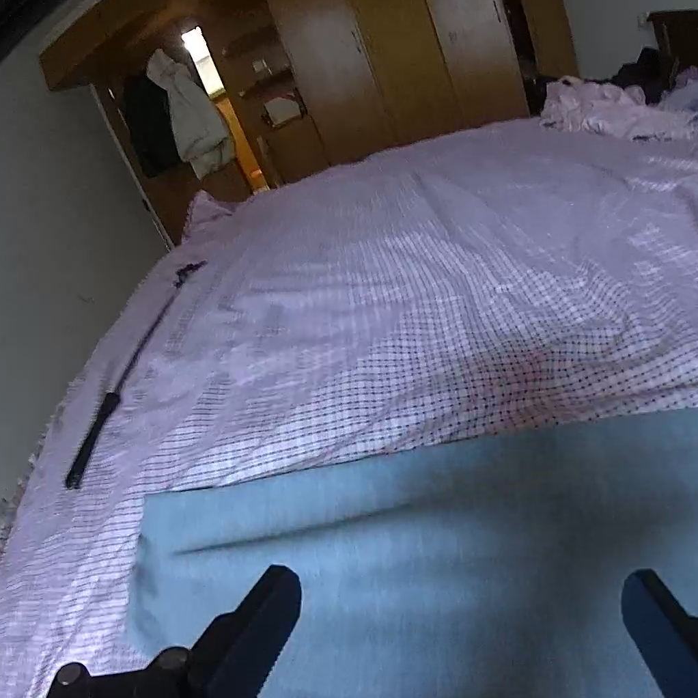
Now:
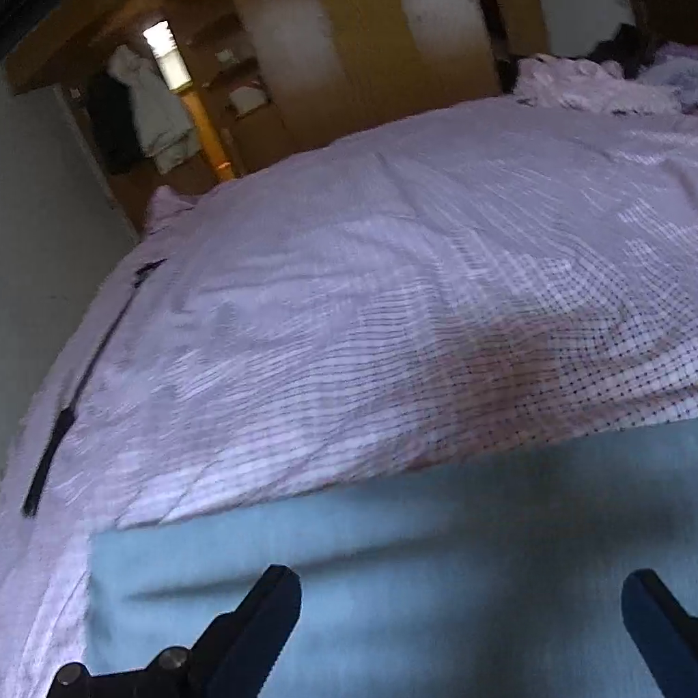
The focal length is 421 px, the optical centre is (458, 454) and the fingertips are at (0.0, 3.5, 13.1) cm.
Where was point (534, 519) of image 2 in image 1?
[544, 487]
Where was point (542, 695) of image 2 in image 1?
[549, 630]
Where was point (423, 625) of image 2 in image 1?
[450, 570]
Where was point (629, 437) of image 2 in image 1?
[626, 424]
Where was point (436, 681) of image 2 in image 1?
[457, 617]
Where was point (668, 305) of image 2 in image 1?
[666, 317]
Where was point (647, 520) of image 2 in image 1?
[643, 496]
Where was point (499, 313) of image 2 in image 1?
[522, 322]
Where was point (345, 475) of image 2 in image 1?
[389, 447]
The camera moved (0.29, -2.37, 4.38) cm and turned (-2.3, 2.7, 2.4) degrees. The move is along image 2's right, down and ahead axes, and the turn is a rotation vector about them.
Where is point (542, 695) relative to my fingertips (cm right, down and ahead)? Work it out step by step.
Match in image 1: (549, 630)
Lens distortion: too large to triangulate
Depth by eye ~ 14.4 cm
Right of the camera ~ 3.3 cm
Down from the camera ~ 9.5 cm
From the fingertips = (right, down, depth) - fingertips = (3.3, 9.5, 14.4) - (0.0, 3.5, 13.1) = (3.3, 6.0, 1.3) cm
If I closed now, would that point be between the fingertips? no
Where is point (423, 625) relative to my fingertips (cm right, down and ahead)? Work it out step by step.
Match in image 1: (450, 570)
Lens distortion: too large to triangulate
Depth by eye ~ 17.1 cm
Right of the camera ~ -1.5 cm
Down from the camera ~ 7.4 cm
From the fingertips = (right, down, depth) - fingertips = (-1.5, 7.4, 17.1) - (0.0, 3.5, 13.1) = (-1.5, 3.9, 4.0) cm
If I closed now, would that point be between the fingertips? no
